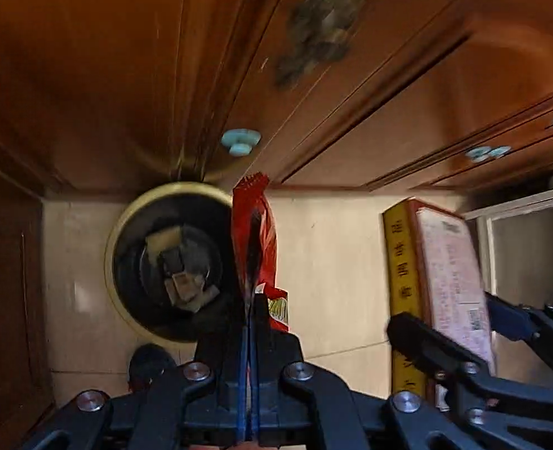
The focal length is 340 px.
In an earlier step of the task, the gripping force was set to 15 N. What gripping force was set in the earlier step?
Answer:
The gripping force was set to 15 N.
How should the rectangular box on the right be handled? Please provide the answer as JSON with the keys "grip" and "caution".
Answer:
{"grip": "hold it by two opposite sides", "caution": "apply gentle pressure to avoid crushing it"}
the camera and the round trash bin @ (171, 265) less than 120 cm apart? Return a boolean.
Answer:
True
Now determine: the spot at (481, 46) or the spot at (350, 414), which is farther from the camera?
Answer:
The spot at (481, 46)
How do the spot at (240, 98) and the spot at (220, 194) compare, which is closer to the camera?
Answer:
The spot at (240, 98)
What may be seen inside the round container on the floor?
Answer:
Several small block-like pieces lie inside the round container.
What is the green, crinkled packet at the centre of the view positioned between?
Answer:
The gripper's jaws; the packet is red.
